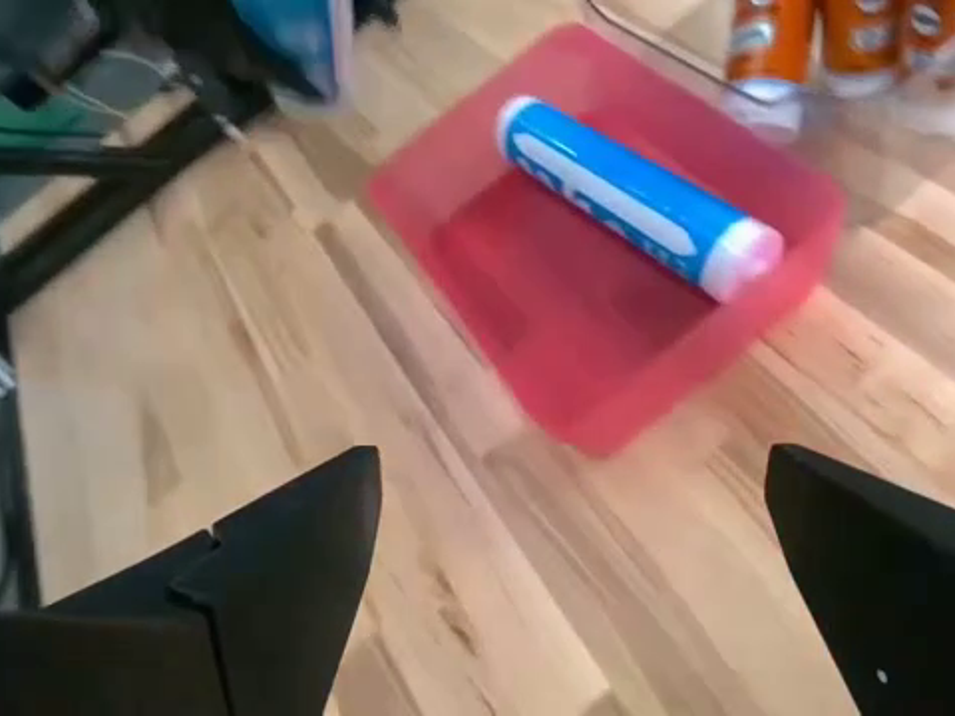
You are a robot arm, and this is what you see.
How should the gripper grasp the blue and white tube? Across its narrow width, near the middle
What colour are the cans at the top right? Orange
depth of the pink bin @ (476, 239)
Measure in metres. 0.476 meters.
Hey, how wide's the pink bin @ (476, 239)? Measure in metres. 0.208 meters.
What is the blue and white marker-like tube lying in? A pinkish-red tray
